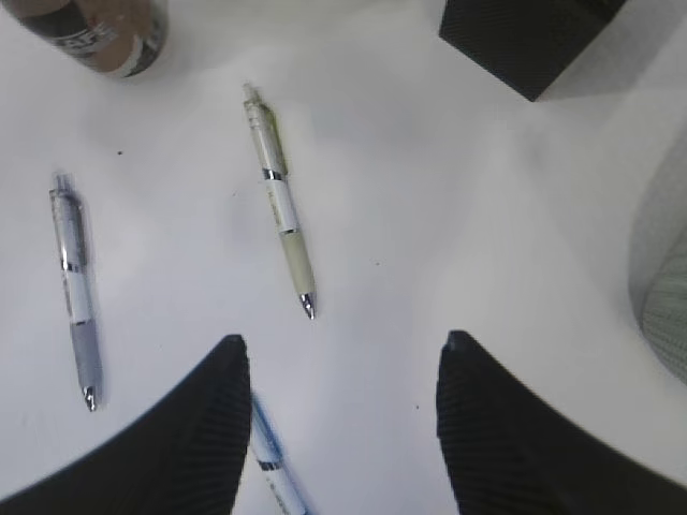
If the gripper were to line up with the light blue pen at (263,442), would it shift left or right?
For the light blue pen at (263,442), it's left.
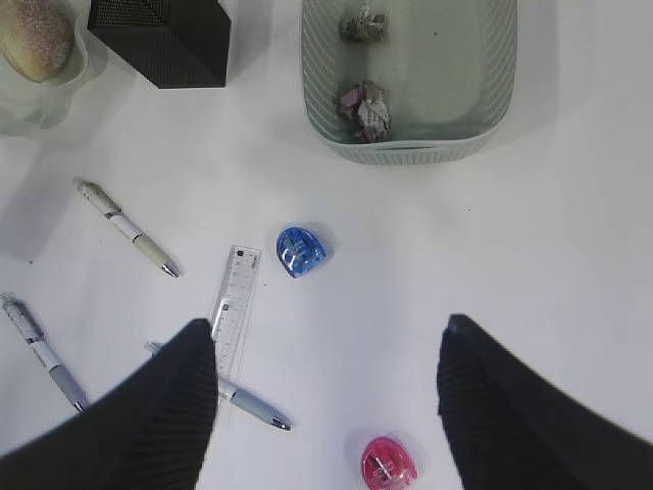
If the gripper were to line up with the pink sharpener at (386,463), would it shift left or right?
For the pink sharpener at (386,463), it's right.
